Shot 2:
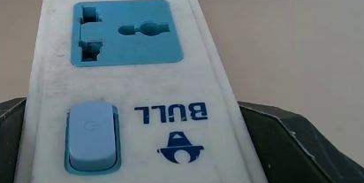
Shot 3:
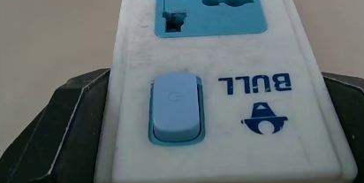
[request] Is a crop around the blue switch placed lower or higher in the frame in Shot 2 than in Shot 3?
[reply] lower
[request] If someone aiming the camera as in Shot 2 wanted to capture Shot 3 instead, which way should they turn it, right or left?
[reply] left
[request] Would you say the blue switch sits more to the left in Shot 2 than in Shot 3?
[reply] yes
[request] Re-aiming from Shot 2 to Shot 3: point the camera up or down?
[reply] down
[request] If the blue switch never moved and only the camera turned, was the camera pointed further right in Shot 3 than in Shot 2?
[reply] no
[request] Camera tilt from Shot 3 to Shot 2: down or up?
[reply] up
